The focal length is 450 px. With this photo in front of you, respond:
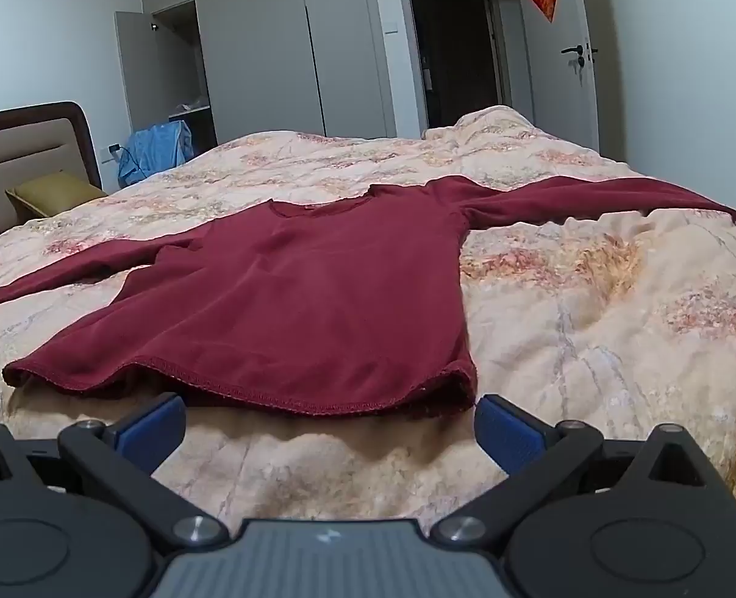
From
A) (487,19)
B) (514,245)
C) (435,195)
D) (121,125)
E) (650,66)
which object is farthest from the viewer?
(487,19)

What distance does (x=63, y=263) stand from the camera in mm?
575

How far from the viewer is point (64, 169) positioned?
6.140 feet

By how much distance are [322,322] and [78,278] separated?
423 millimetres

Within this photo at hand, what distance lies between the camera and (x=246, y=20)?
8.839 feet

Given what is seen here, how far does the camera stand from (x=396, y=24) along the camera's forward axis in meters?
2.636

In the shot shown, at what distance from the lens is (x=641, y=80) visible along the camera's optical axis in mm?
1909

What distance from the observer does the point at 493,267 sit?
40.9cm

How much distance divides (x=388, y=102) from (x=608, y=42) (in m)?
1.529

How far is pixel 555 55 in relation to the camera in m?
2.212

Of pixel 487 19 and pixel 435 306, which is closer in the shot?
pixel 435 306

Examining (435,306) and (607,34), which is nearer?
(435,306)

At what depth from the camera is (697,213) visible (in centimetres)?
45.2

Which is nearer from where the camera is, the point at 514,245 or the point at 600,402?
the point at 600,402

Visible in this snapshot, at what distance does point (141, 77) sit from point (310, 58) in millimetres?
1288

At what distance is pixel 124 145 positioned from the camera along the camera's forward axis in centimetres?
267.3

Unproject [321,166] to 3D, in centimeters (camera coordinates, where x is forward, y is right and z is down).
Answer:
(125.7, -13.1, -38.0)

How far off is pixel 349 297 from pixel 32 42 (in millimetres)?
2774

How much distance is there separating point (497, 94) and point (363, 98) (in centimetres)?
187.1

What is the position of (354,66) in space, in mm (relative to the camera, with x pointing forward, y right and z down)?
(2779, -68, -1564)

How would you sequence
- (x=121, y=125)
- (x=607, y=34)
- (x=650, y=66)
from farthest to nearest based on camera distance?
(x=121, y=125), (x=607, y=34), (x=650, y=66)

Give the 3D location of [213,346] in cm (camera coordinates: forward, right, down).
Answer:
(28.9, -10.3, 3.2)

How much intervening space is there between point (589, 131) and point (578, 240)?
6.797ft
